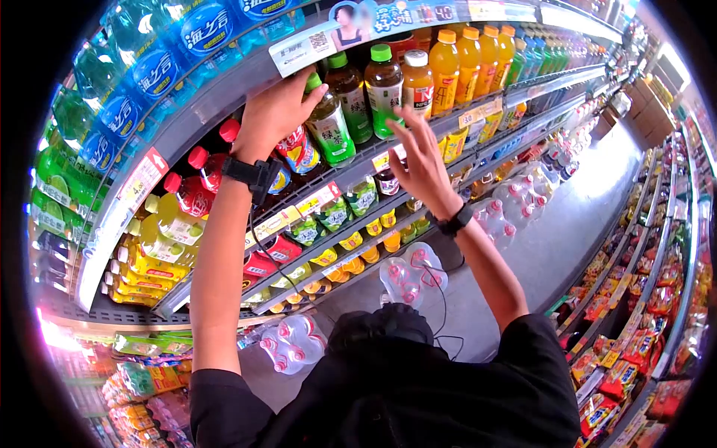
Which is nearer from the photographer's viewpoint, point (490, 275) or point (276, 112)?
point (276, 112)

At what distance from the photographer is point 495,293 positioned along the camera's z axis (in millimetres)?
343

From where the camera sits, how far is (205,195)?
0.939ft

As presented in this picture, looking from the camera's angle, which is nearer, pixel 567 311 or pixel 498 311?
pixel 498 311

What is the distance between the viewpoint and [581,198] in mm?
1613

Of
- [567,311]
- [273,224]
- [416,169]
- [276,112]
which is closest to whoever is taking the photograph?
[276,112]

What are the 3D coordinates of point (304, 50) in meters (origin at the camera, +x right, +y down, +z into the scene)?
(-0.079, -0.190, 0.175)

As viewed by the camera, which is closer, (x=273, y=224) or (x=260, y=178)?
(x=260, y=178)

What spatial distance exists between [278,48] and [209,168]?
0.21 metres

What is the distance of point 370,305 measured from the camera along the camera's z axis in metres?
1.54

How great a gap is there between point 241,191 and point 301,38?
0.589 ft

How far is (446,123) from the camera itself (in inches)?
18.64

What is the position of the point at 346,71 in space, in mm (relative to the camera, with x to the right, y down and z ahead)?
(-54, -260, 307)

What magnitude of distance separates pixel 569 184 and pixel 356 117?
2276mm

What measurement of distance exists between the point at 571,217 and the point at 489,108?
67.07 inches

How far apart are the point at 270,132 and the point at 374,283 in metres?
1.26

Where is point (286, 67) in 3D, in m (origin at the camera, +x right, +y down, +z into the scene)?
(-0.098, -0.170, 0.179)

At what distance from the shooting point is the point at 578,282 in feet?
3.95

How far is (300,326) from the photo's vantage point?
1.24 m

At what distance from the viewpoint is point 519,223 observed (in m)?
1.34

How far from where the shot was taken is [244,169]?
21.7 centimetres

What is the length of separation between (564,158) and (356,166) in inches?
82.23

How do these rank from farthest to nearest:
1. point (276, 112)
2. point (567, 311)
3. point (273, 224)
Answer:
point (567, 311), point (273, 224), point (276, 112)
